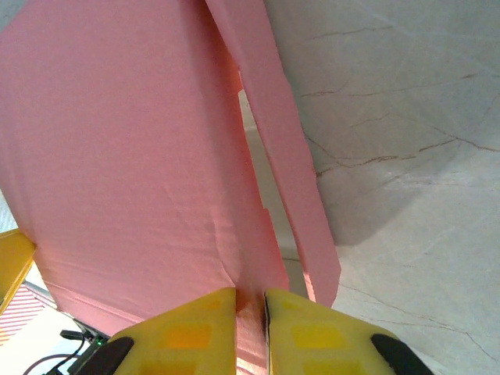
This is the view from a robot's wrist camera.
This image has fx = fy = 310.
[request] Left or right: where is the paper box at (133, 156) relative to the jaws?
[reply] left
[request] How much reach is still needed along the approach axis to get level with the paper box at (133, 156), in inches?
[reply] 1.3 inches
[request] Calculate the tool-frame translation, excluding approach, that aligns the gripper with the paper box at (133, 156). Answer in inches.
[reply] left 1.6 inches and up 1.4 inches
